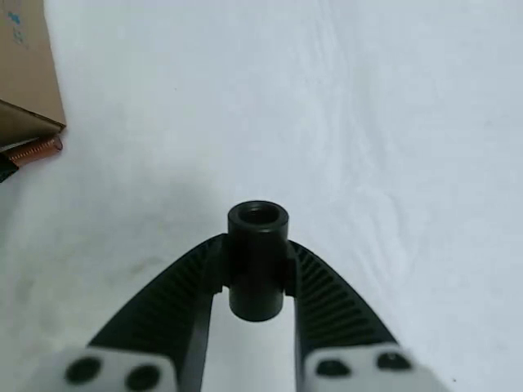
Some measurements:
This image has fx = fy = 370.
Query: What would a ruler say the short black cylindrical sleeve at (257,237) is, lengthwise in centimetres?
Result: 4.4
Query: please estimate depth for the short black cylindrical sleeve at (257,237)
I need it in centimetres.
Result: 11.9
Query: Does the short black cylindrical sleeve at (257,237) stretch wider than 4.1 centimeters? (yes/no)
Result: No.
